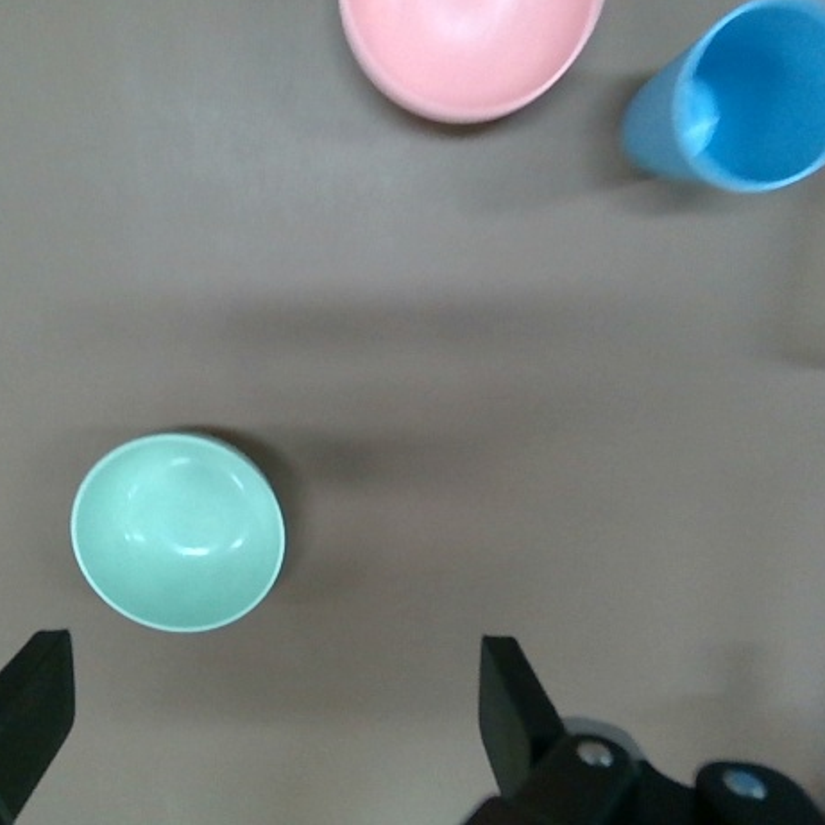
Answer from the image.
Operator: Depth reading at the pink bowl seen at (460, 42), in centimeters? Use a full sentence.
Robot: From the lens, the pink bowl seen at (460, 42) is about 39.2 cm away.
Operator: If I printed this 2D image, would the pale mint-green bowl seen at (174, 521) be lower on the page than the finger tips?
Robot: No.
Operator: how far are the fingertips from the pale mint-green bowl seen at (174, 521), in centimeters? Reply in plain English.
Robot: Straight-line range from the fingertips to the pale mint-green bowl seen at (174, 521): 33.0 cm.
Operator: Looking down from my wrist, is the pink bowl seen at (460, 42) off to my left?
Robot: no
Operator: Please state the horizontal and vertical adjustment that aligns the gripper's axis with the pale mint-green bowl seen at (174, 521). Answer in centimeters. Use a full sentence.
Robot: In the tool frame, pointing the fingers straight at the pale mint-green bowl seen at (174, 521) calls for a shift of 9.3 cm left and 6.2 cm down.
